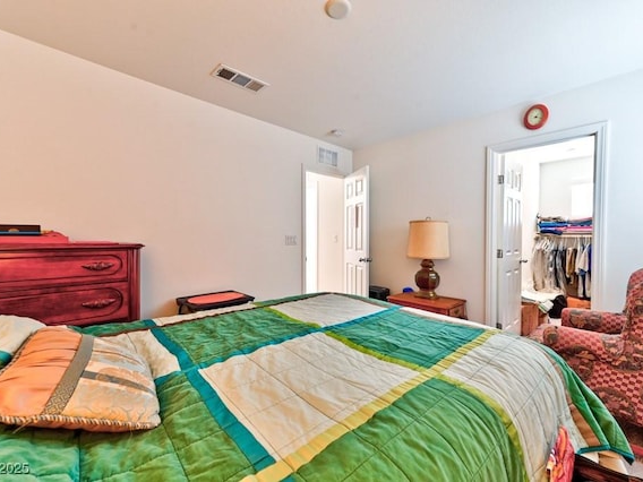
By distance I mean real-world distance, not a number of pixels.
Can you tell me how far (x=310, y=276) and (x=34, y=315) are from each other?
402 cm

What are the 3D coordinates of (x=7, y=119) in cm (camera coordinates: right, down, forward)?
(-206, -80, 189)

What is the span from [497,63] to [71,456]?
2912 mm

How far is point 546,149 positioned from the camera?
389 cm

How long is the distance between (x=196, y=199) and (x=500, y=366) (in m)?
2.62

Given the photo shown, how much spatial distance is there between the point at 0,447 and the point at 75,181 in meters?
2.18

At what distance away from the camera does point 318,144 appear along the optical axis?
12.1ft

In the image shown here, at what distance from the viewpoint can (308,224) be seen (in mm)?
5284

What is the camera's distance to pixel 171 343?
3.92 feet

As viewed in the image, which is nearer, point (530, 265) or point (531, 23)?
point (531, 23)

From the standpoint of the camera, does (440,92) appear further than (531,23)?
Yes

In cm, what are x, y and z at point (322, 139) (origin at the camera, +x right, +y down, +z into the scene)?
(1, -132, 367)

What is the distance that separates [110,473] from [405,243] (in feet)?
11.3

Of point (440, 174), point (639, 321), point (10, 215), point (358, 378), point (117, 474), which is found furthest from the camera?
point (440, 174)

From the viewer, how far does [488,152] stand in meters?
2.86

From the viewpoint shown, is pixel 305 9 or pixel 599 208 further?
pixel 599 208

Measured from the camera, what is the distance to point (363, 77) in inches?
89.1

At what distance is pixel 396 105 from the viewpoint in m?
2.74

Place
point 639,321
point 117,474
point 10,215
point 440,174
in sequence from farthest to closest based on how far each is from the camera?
point 440,174 → point 10,215 → point 639,321 → point 117,474

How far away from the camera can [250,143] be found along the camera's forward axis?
3037 millimetres

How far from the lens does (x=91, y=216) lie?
2164mm

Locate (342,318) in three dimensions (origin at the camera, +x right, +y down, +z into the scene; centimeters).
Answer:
(12, 44, 159)

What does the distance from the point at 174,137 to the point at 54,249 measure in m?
1.33
